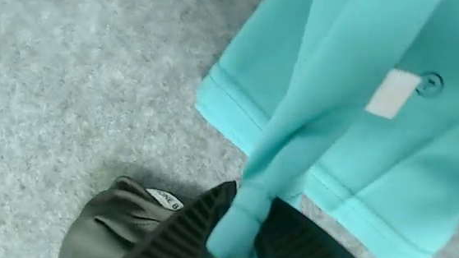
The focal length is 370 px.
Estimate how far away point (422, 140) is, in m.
0.173
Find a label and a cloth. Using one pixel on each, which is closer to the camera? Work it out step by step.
Label: at (398, 85), depth ≈ 16.7 cm
Cloth: at (312, 139), depth ≈ 11.9 cm
Depths: 11.9 < 16.7
Answer: cloth
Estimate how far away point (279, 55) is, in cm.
18.3
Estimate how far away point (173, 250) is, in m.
0.096
